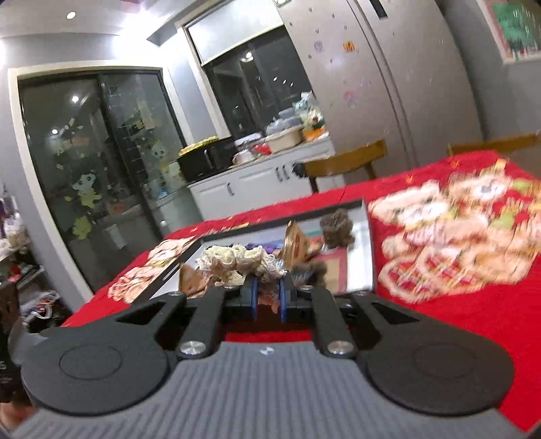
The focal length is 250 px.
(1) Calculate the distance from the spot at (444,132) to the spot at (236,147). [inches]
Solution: Roughly 69 inches.
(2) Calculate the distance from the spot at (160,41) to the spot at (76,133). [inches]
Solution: Roughly 60 inches.
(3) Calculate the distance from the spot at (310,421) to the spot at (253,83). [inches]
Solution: Roughly 98 inches.
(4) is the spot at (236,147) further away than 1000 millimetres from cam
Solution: yes
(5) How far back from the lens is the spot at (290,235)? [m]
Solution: Maybe 0.32 metres.
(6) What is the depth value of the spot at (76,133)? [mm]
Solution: The camera is 1389 millimetres from the spot at (76,133).
